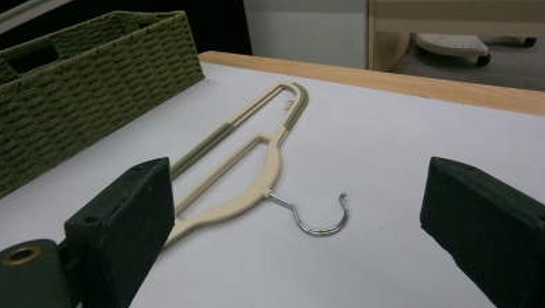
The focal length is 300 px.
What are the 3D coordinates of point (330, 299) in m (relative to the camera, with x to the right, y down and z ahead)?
(0.042, 0.103, 0.213)

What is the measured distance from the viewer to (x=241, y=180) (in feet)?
1.069

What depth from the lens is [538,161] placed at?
274mm

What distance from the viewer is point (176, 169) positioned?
35.3 cm

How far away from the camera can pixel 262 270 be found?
240 millimetres

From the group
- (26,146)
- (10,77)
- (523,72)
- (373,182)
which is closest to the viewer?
(373,182)

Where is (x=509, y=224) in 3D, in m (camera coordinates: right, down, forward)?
(0.052, 0.016, 0.066)

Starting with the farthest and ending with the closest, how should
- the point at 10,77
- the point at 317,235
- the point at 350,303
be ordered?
the point at 10,77 > the point at 317,235 > the point at 350,303

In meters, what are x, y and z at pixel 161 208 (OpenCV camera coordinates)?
(-0.033, 0.016, 0.088)

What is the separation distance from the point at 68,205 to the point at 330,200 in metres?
0.299

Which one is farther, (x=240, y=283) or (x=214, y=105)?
(x=214, y=105)

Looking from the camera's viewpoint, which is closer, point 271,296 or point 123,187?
point 123,187

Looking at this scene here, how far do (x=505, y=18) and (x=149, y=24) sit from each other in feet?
4.105

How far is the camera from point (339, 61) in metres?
1.596

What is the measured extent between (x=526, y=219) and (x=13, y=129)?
0.487 m

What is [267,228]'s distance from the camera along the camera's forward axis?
27.0 cm

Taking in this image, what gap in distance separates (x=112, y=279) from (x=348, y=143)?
12.13 inches

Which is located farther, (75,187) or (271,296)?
(75,187)

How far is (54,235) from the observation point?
30.9 cm

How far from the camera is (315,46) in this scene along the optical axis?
1.624 m

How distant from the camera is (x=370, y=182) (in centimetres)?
29.3

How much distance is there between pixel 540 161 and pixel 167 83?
0.506 metres

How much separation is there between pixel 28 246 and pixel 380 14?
61.74 inches
